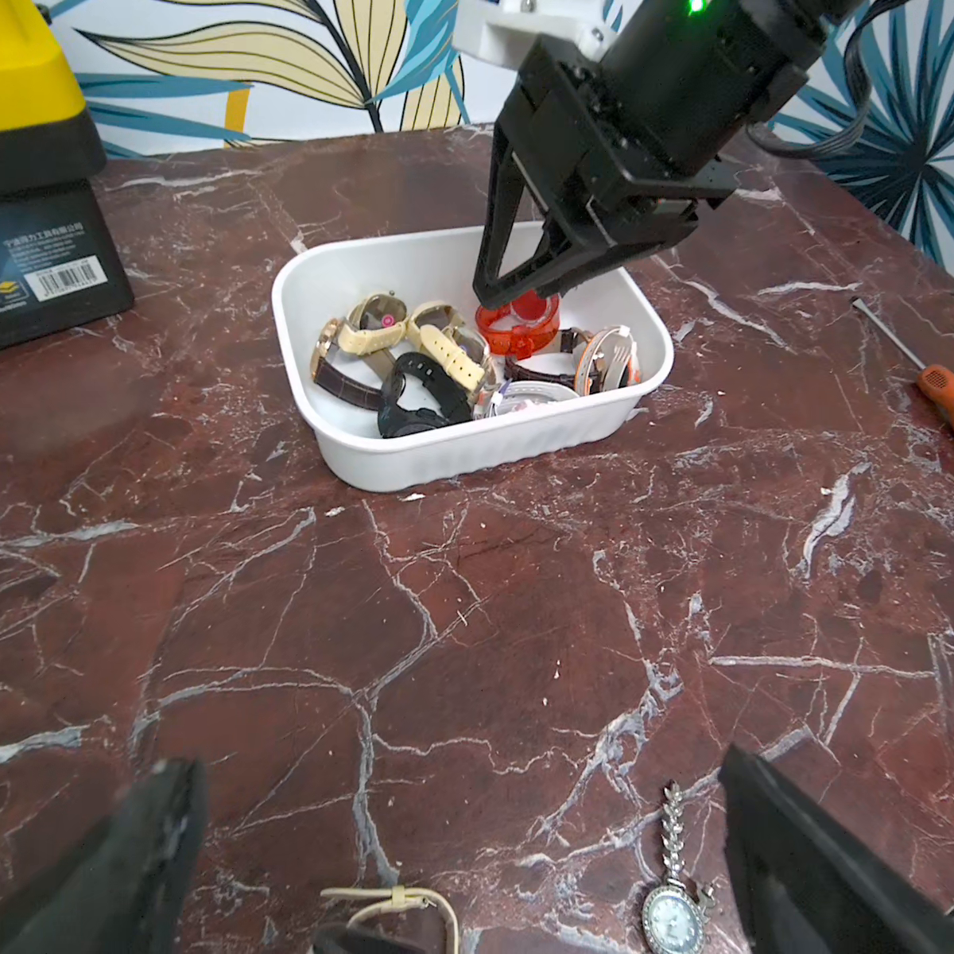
sideways move to the round-faced silver watch (mm) = 94 right
the round-faced silver watch forward separation from the jaw tips along the gripper's pointing direction (mm) = 68
